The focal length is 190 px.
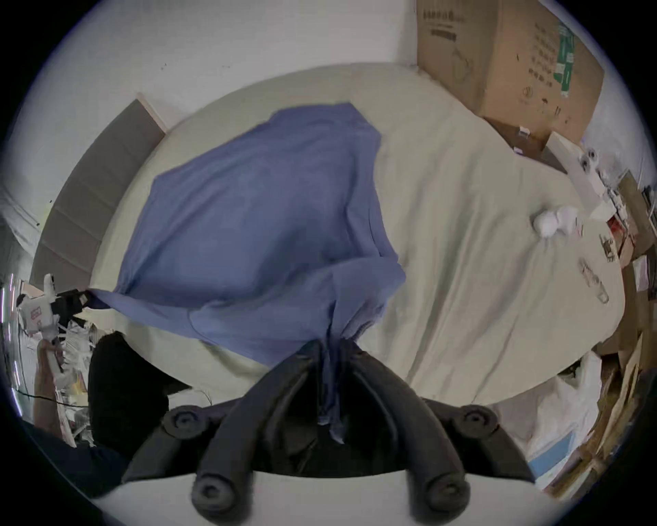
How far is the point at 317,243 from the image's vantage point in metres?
0.245

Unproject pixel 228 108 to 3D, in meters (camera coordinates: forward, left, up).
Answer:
(0.543, 0.396, 0.614)

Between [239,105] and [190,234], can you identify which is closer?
[190,234]

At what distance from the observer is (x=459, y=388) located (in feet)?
0.498

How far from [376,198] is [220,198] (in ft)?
0.903

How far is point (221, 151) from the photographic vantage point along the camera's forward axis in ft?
1.249

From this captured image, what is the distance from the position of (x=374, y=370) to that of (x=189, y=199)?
453 mm

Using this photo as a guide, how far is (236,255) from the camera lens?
258 mm

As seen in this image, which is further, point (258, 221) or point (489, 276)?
point (258, 221)

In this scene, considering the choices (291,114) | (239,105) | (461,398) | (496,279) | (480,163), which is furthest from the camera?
(239,105)

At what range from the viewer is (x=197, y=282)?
0.252 m

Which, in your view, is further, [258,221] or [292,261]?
[258,221]

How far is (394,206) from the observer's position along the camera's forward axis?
24.4cm

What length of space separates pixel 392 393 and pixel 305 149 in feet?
1.201

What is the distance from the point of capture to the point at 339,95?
1.328ft

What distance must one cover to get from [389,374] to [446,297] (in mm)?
161

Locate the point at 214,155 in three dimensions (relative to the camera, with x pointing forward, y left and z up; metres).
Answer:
(0.381, 0.282, 0.267)

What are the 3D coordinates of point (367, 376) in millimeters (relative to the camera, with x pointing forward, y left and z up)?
(69, -16, -46)

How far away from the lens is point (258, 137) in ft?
1.195

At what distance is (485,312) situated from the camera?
6.82 inches

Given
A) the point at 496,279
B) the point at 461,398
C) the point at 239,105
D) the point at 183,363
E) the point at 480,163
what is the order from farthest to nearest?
the point at 239,105 → the point at 480,163 → the point at 183,363 → the point at 496,279 → the point at 461,398

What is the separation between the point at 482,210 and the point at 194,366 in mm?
478

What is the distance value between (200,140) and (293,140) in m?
0.416
